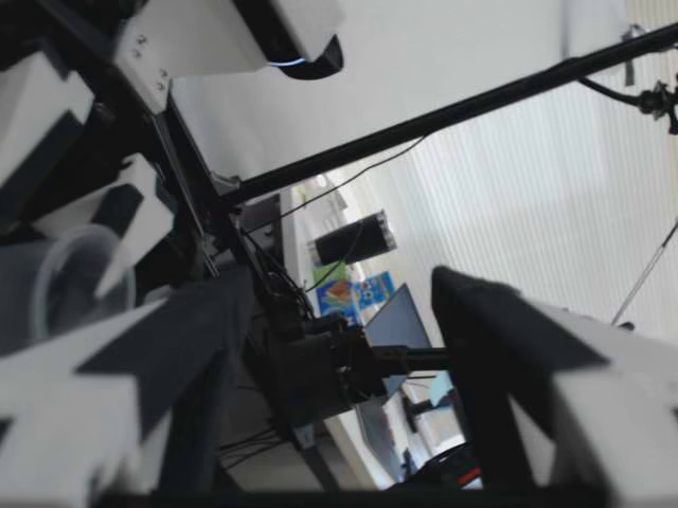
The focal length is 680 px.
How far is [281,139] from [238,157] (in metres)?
0.058

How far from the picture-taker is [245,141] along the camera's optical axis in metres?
0.840

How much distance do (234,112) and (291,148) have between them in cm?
8.3

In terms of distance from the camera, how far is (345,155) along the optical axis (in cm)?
79.9

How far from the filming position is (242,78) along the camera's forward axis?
0.806m

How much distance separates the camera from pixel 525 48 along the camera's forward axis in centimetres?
83.0

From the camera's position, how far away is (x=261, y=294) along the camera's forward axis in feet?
2.828

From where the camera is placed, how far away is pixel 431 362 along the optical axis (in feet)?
2.626

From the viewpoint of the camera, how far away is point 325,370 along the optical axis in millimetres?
793

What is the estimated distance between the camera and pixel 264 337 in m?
0.823

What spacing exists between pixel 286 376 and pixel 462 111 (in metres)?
0.371

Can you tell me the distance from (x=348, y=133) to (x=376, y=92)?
0.062 meters

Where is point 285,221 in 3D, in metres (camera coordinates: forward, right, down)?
(1.343, -0.148, -0.057)

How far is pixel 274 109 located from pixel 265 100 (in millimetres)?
16

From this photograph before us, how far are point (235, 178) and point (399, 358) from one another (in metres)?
0.297

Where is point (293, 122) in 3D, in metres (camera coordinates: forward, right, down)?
(0.837, -0.082, -0.159)

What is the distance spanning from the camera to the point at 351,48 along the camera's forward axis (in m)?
0.809

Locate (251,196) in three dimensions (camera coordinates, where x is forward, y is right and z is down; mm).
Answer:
(820, -131, -66)
